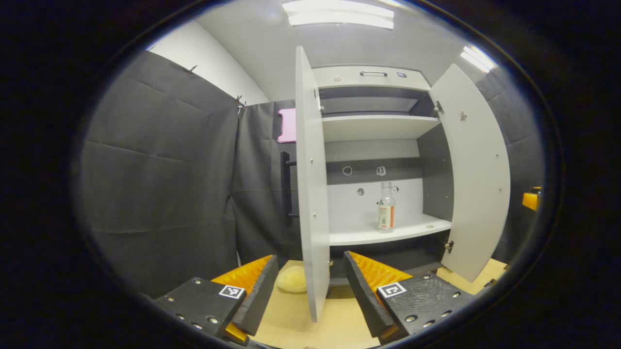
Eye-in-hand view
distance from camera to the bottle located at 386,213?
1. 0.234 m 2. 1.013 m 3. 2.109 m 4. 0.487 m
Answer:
4.
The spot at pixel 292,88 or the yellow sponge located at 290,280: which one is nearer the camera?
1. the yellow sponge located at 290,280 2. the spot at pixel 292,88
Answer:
1.
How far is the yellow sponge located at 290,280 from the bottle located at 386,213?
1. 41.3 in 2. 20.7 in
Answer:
2.
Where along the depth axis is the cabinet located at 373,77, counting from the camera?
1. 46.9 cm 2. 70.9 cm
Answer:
1.
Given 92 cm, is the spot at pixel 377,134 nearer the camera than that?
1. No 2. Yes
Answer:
2.
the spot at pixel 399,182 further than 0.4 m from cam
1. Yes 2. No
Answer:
1.
